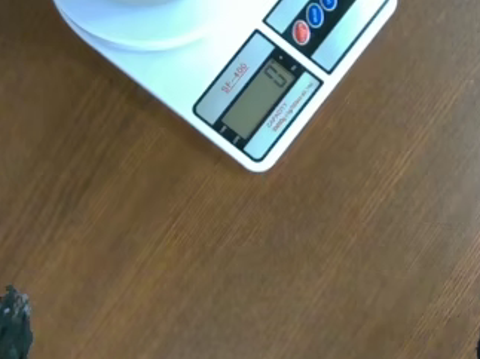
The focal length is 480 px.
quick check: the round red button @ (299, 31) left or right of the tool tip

right

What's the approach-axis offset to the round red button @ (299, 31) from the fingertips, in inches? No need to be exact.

10

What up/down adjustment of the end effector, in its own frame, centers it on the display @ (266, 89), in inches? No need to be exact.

1 down

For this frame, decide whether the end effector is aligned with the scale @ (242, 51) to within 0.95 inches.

yes

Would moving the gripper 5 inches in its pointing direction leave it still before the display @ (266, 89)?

yes

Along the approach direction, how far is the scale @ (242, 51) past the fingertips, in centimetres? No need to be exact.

24

